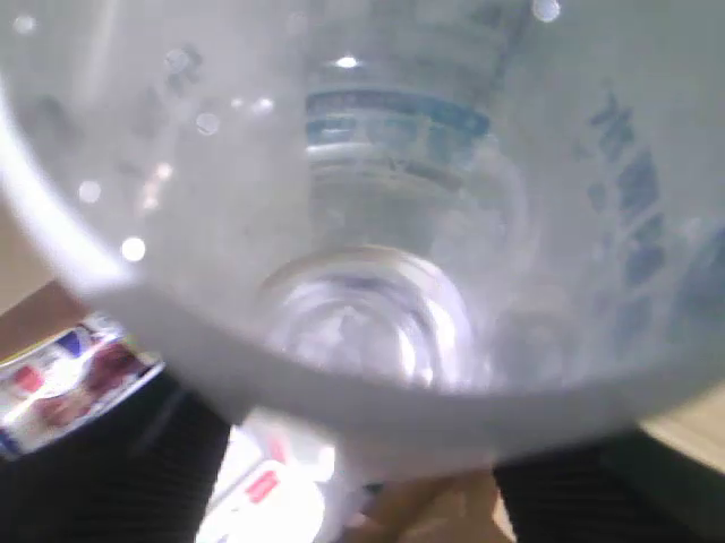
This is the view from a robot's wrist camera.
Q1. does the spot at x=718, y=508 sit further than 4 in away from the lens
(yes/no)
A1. no

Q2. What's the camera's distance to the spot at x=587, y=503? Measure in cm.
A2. 7 cm

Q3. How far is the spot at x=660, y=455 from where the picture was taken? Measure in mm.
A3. 76 mm

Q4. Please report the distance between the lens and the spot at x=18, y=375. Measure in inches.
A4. 17 in

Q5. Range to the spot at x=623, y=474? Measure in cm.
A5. 7 cm

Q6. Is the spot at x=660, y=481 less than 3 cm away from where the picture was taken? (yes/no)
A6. no

